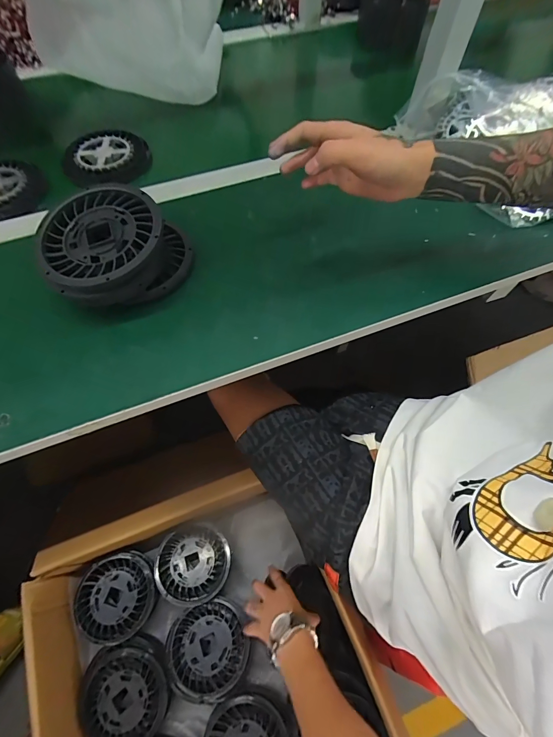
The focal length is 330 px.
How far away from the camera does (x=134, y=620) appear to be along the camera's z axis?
0.59 m

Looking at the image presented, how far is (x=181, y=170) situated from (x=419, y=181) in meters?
0.54

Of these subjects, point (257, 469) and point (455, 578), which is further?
point (257, 469)

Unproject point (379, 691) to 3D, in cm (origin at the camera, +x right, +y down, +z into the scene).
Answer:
(14.8, 46.2, 47.7)

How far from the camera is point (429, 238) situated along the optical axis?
449 millimetres

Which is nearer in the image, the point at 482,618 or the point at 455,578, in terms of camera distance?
the point at 482,618

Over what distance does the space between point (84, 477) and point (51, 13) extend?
1128 millimetres

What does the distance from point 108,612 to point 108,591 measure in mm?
32

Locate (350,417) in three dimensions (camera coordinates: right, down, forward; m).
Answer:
(0.112, 0.074, 0.506)

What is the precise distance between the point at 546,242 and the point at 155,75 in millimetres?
654

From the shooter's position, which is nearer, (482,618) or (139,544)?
(482,618)

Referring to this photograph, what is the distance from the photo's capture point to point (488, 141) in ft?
1.03

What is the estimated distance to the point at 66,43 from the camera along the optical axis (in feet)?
1.78

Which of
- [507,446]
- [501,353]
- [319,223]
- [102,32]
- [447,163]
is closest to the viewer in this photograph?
[447,163]

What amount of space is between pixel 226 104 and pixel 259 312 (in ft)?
2.28

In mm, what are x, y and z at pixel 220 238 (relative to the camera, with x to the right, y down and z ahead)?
(-74, -170, 438)

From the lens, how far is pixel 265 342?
377mm

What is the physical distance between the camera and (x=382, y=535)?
1.290 feet

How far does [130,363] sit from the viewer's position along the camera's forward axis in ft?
1.20

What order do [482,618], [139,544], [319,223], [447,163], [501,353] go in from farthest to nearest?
[501,353]
[139,544]
[319,223]
[447,163]
[482,618]

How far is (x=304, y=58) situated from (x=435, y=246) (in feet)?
2.27

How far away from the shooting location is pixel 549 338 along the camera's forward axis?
77.4 centimetres

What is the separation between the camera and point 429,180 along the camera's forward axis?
323 millimetres
